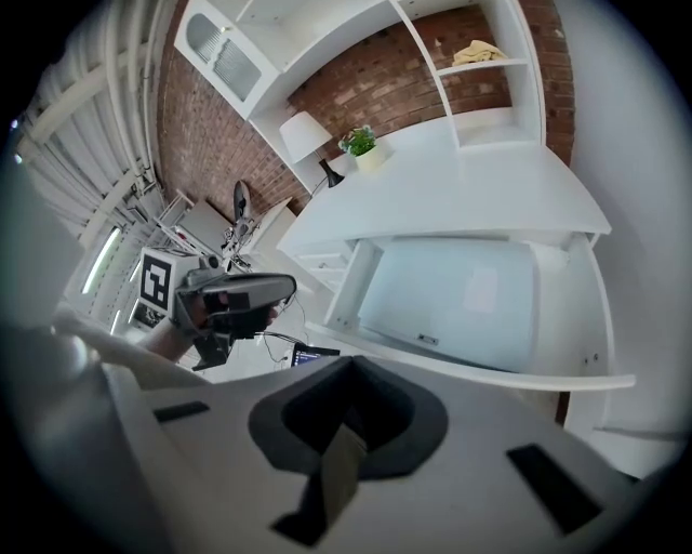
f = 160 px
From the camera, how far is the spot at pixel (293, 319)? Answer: 151.8 centimeters
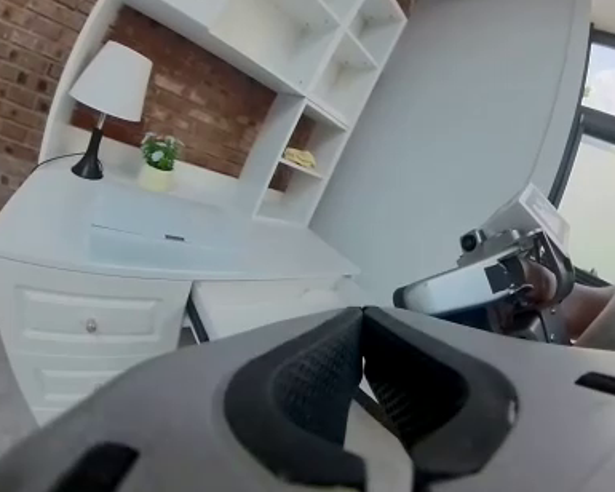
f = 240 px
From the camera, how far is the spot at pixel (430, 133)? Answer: 101.1 centimeters
